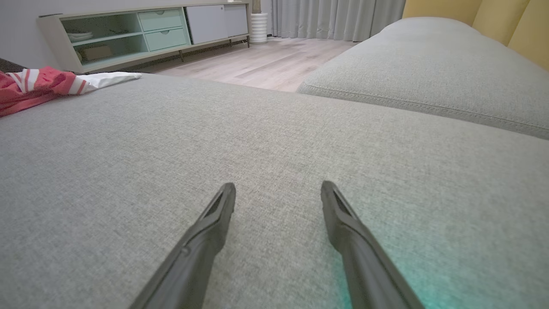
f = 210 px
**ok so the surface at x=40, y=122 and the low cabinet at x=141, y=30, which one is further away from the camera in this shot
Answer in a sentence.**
In this photo, of the surface at x=40, y=122 and the low cabinet at x=141, y=30, the more distant one is the low cabinet at x=141, y=30.

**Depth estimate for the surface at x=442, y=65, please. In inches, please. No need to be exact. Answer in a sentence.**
The surface at x=442, y=65 sits 16 in from the camera.

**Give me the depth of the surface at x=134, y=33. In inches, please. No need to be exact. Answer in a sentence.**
The z-distance from the camera to the surface at x=134, y=33 is 66 in.

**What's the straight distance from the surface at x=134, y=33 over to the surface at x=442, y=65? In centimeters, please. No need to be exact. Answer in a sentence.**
Going straight from the surface at x=134, y=33 to the surface at x=442, y=65 covers 215 cm.

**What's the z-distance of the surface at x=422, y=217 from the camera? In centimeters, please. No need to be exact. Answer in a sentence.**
The depth of the surface at x=422, y=217 is 10 cm.

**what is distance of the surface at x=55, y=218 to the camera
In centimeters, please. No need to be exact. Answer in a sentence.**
In camera coordinates, the surface at x=55, y=218 has a depth of 11 cm.

